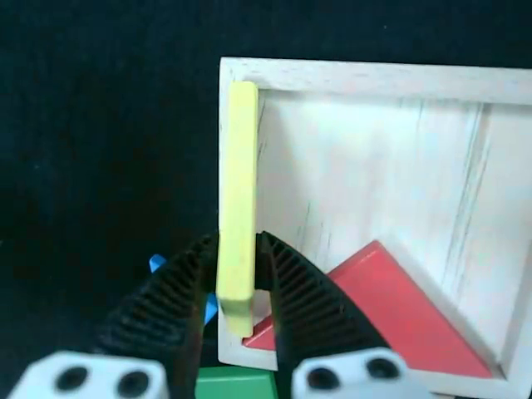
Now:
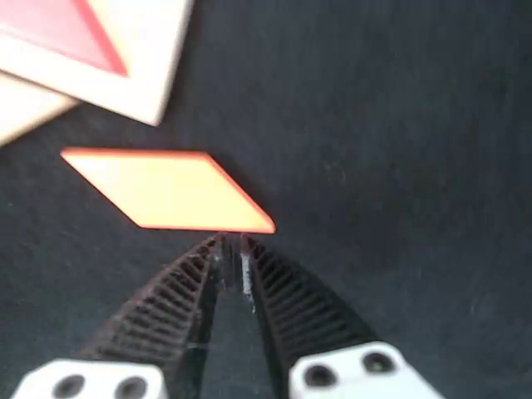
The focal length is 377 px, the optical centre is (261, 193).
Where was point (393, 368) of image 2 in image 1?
on the gripper
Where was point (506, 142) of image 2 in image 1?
out of view
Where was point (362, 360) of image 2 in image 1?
on the gripper
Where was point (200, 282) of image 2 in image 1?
on the gripper
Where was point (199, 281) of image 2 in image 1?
on the gripper
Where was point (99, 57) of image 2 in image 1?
[474, 368]
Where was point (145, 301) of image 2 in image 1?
on the gripper
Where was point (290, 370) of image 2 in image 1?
on the gripper
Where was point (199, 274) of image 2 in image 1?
on the gripper
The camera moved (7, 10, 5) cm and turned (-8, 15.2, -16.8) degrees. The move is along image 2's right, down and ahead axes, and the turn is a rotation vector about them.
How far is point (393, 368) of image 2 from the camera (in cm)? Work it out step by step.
Same point in image 1: it moves with the camera, so can't triangulate
Depth ≈ 7.7 cm
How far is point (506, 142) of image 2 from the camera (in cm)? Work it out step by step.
Same point in image 1: out of view, so can't triangulate
Depth ≈ 13.0 cm
